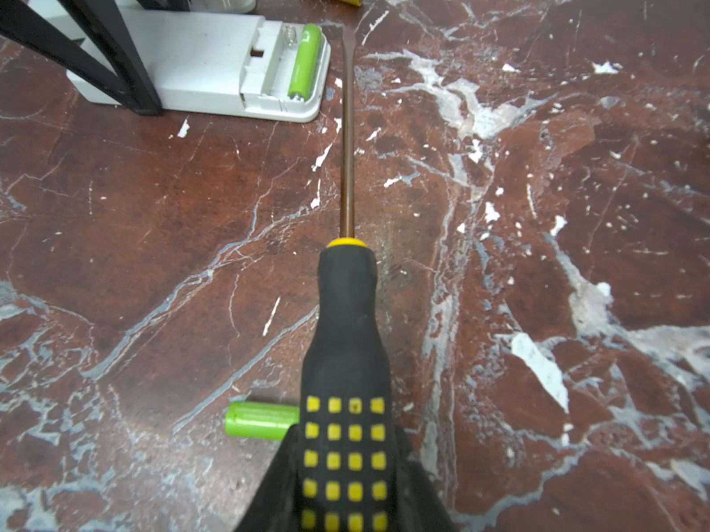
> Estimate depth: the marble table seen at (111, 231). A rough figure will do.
Estimated at 131 mm.
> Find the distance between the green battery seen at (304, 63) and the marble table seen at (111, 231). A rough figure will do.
Estimated: 117 mm.
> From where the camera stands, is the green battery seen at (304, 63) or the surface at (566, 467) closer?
The surface at (566, 467) is the nearer one.
